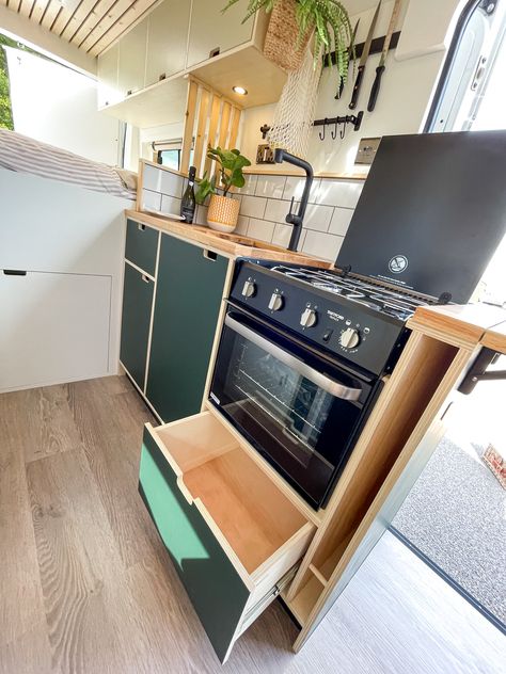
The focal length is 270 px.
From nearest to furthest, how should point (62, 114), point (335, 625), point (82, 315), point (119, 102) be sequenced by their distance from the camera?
point (335, 625) < point (82, 315) < point (119, 102) < point (62, 114)

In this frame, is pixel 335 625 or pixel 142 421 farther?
pixel 142 421

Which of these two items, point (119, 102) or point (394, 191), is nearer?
point (394, 191)

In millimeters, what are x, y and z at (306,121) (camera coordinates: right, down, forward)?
(241, -967, 1211)

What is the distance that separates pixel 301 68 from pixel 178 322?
3.86 ft

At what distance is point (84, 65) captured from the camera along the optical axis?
2760 mm

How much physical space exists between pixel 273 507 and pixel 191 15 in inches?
89.9

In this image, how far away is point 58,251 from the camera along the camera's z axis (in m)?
1.36

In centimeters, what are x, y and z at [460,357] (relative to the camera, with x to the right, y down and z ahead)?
(34, 3, 44)

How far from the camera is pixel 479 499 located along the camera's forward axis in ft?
4.63

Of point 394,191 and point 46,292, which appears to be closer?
point 394,191

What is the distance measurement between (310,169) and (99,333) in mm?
1438

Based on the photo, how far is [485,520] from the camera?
51.2 inches

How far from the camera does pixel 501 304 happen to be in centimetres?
90

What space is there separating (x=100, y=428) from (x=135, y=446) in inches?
8.7

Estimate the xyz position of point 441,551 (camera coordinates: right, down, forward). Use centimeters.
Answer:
(79, 90, 113)

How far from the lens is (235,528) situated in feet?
2.74

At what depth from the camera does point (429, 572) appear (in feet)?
3.46

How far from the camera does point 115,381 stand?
174 cm

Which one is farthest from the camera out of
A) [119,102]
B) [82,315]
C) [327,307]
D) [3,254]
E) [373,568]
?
[119,102]

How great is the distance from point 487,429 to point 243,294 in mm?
2076

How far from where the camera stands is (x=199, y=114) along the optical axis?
1517 millimetres

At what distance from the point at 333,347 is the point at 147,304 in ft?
3.46
